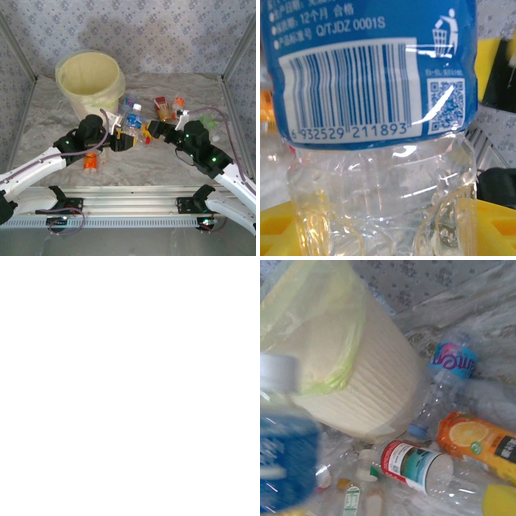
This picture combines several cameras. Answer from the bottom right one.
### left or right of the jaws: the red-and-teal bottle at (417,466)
Should be right.

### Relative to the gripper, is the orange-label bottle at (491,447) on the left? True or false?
false

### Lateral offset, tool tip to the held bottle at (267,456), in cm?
5.5 cm left or so.

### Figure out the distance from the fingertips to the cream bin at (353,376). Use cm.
25.7 cm away.

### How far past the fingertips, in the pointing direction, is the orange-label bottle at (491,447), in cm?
16.2 cm along the approach axis.

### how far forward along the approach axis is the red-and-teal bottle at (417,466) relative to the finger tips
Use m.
Approximately 0.194 m.

